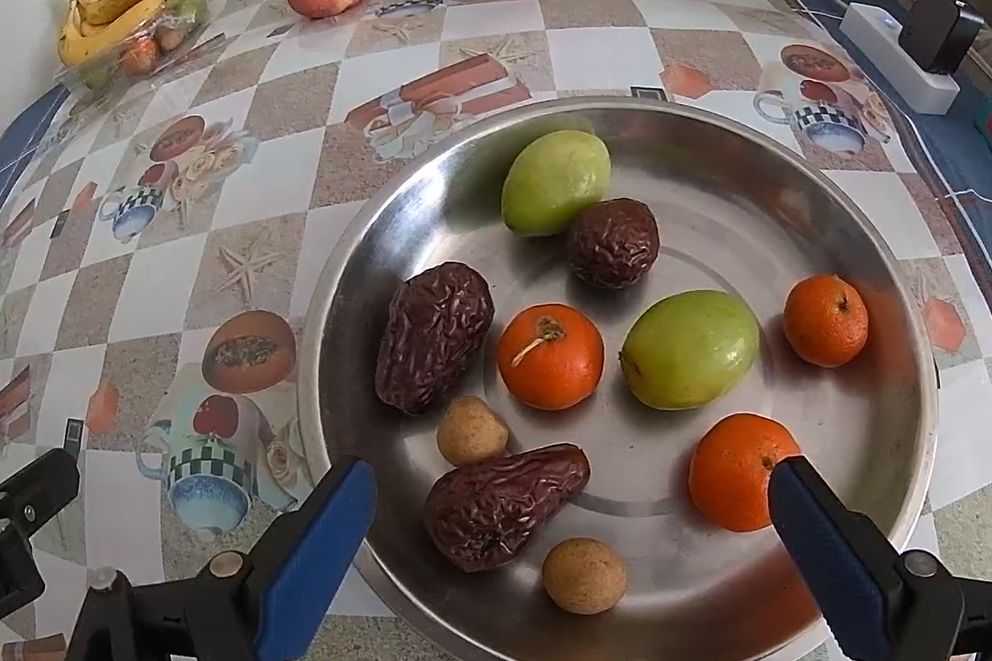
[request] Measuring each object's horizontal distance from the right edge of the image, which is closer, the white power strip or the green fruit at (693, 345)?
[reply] The white power strip
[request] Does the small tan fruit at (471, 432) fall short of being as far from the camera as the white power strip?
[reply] Yes
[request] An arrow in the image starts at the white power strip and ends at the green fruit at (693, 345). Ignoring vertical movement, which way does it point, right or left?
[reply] Left
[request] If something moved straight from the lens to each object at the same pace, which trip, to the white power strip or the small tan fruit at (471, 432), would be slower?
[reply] The white power strip
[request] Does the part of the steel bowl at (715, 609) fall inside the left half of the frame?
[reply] No
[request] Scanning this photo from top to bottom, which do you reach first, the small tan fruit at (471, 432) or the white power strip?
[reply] The white power strip
